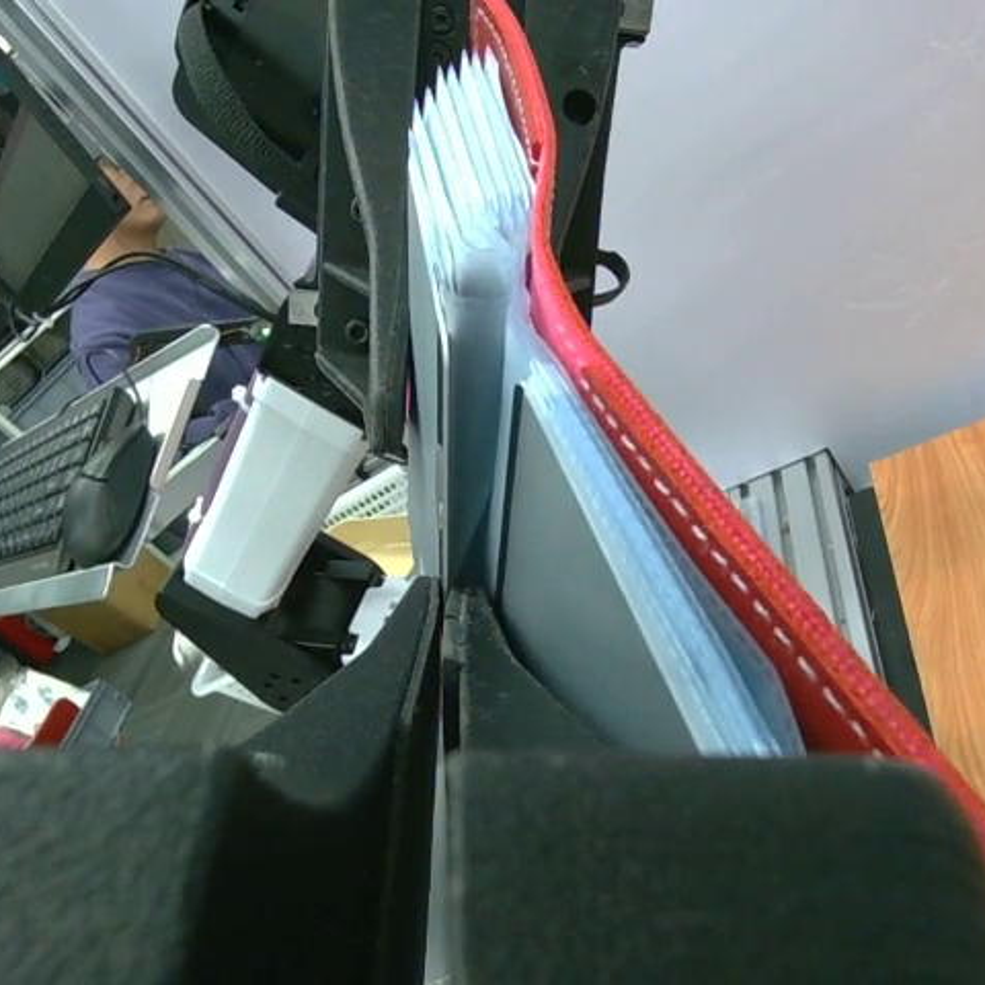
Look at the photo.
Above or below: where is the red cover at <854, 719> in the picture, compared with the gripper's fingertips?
below

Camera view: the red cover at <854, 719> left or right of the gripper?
right

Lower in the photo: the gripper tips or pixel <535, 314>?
the gripper tips

